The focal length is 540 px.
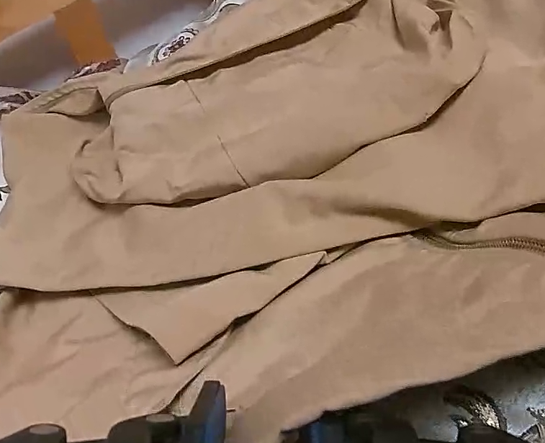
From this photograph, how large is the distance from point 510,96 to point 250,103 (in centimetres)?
18.3

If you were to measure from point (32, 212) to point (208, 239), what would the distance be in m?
0.159

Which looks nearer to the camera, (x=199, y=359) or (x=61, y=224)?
(x=199, y=359)

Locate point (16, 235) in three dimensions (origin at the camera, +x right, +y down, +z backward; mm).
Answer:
(-183, 7, -354)

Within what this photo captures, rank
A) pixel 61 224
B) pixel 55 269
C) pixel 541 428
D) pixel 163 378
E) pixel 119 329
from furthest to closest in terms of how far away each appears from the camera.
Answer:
pixel 61 224, pixel 55 269, pixel 119 329, pixel 163 378, pixel 541 428

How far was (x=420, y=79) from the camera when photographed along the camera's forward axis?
1.151ft

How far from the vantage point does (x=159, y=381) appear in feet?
0.794

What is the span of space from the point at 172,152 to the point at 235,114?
0.050 metres

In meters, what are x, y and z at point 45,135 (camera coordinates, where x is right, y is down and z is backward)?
(-0.203, -0.080, -0.449)

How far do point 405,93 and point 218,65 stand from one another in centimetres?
14.6

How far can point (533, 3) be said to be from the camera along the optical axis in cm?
37.5

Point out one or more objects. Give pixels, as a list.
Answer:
- tan jacket (327, 169)

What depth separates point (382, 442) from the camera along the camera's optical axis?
92mm

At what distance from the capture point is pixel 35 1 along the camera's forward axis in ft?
1.750

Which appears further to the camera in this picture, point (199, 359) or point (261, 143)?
point (261, 143)

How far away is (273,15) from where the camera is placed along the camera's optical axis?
431 millimetres

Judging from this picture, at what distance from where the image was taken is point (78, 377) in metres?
0.255

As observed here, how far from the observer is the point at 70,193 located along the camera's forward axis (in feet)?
1.299
